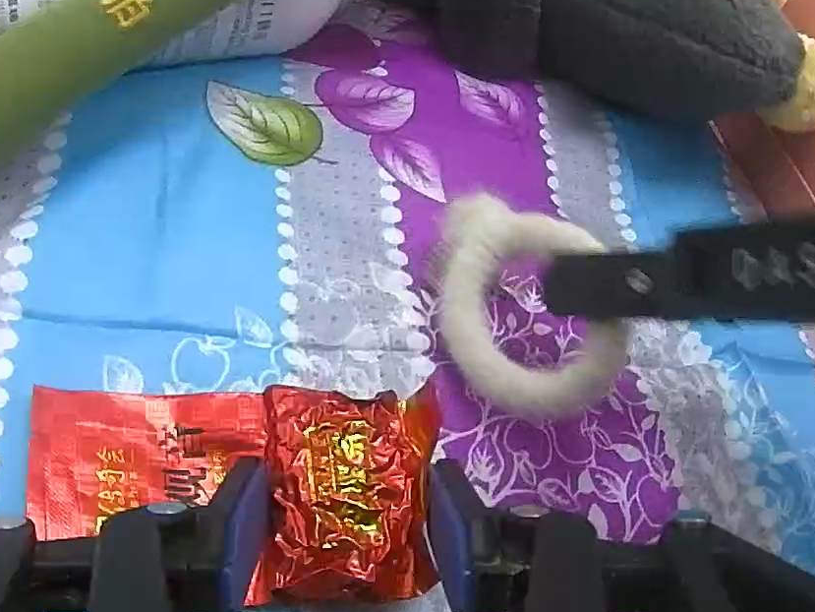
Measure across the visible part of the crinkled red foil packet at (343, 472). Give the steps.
Physical size: about 4.6 cm
Endpoints: (341, 599), (345, 396)
Apparent size = sqrt((345 - 341)^2 + (599 - 396)^2) = 203 px
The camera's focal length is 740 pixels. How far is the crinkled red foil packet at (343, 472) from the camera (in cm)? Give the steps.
Distance from the camera = focal length * physical size / apparent size = 740 * 4.6 / 203 = 16.8 cm
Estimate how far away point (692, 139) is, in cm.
35.4
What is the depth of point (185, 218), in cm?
22.7
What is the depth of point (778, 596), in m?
0.076
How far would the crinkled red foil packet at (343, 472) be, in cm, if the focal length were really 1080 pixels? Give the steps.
Distance from the camera = focal length * physical size / apparent size = 1080 * 4.6 / 203 = 24.5 cm
